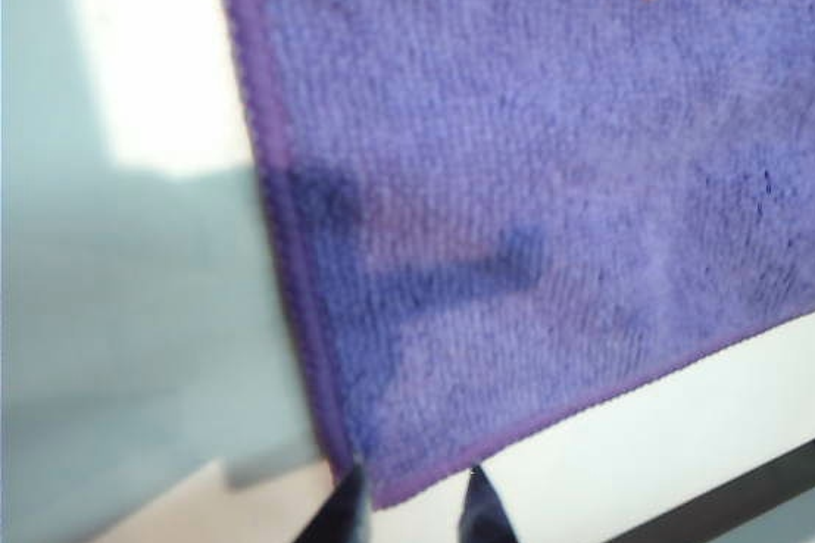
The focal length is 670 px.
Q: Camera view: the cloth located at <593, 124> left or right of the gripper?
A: right
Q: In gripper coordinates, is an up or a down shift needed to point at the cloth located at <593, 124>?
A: up
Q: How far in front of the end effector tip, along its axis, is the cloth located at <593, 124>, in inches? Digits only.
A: 2.0
